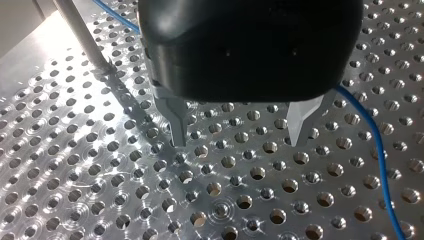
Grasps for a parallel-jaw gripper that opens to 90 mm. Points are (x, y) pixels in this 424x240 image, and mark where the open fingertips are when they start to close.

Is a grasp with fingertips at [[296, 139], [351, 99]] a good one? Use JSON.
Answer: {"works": false, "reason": "misses"}

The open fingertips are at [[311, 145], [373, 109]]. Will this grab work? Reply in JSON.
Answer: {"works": false, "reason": "misses"}

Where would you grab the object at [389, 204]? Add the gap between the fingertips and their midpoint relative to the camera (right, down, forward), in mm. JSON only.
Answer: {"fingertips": [[360, 201], [406, 185]], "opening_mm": 26, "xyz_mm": [89, 34, 162]}

